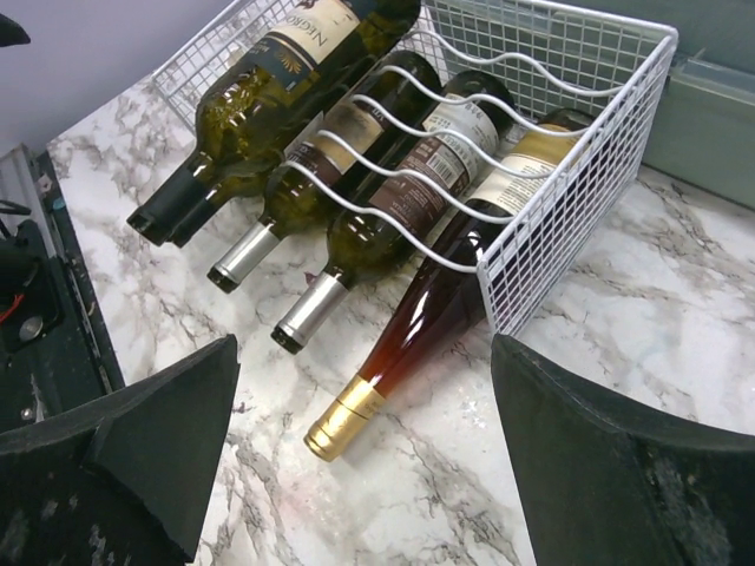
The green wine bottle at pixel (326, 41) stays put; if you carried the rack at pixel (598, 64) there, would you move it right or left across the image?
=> left
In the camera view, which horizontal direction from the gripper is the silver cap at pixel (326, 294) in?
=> left
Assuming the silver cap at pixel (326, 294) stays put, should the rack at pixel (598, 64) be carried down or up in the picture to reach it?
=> down
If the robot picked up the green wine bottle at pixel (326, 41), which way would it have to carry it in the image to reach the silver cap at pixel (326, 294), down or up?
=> down
